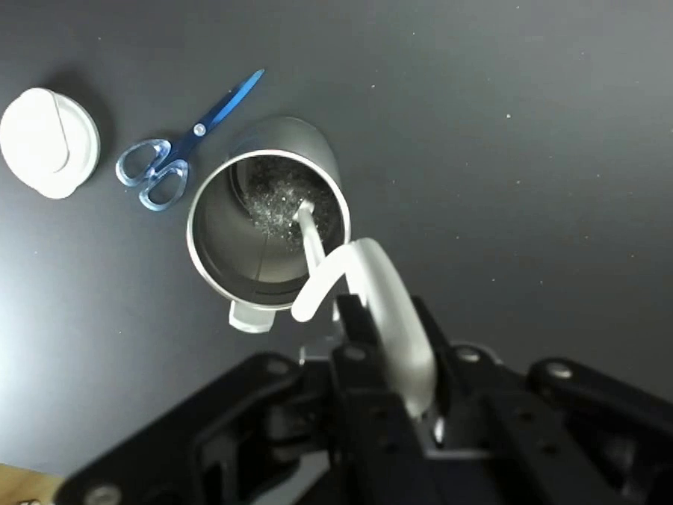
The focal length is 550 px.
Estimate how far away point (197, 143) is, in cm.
49.6
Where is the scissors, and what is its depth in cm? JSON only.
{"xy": [169, 163], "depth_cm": 49.8}
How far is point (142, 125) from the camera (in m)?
0.494
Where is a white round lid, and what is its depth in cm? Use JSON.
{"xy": [49, 140], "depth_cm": 48.4}
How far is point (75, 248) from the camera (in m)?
0.535
